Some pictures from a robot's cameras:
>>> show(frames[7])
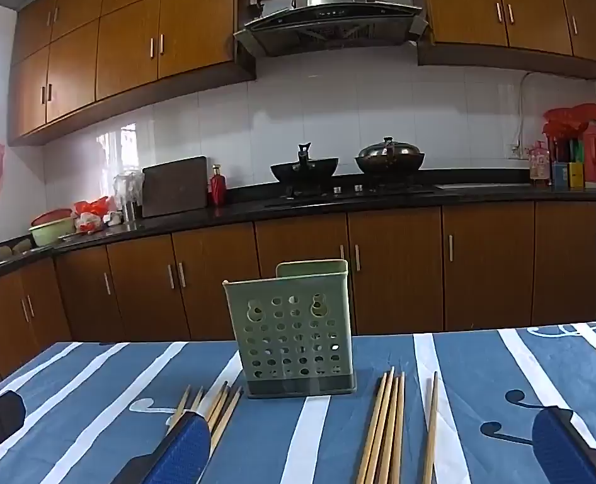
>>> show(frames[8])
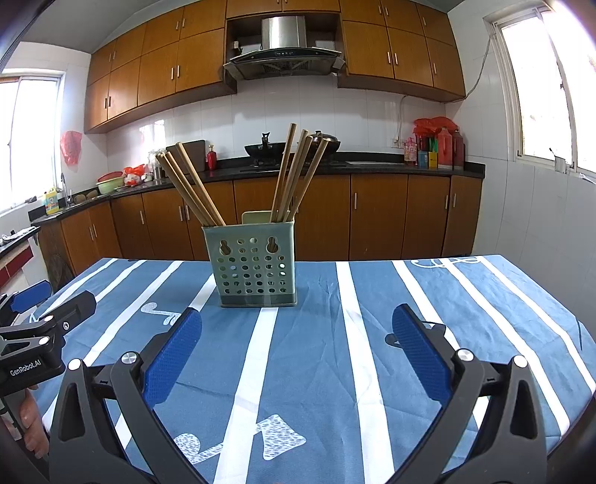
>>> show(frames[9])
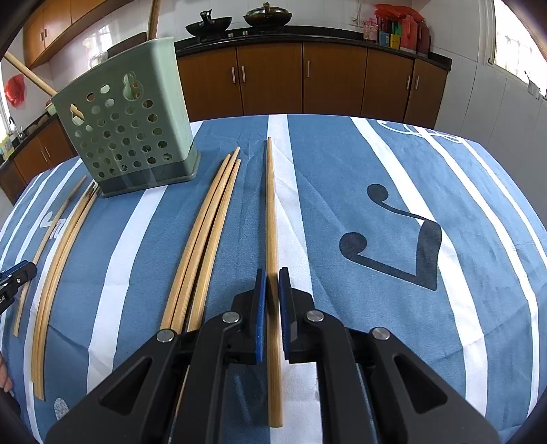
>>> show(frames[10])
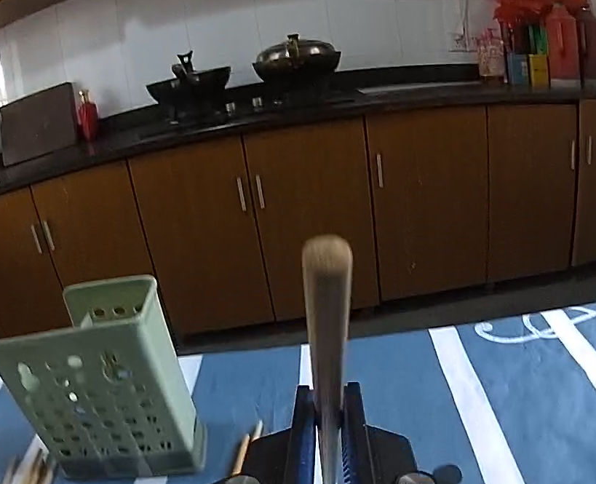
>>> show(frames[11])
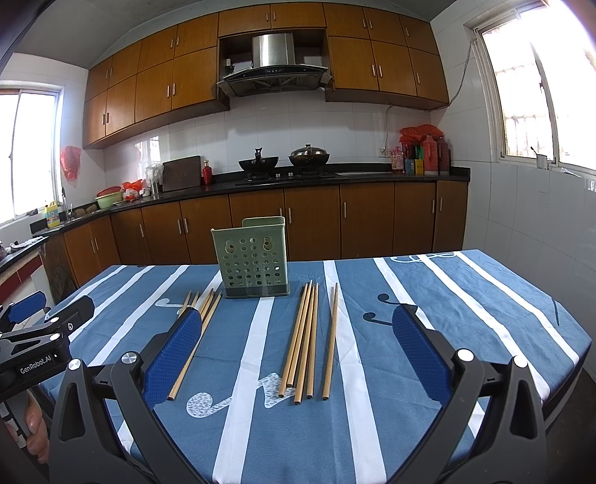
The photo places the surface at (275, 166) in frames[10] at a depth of 139.1 centimeters.
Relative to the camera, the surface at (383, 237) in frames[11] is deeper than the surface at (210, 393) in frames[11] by 142.5 centimeters.
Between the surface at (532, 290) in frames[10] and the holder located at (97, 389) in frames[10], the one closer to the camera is the holder located at (97, 389) in frames[10].
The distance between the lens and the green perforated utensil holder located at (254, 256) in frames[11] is 41.2 centimeters.
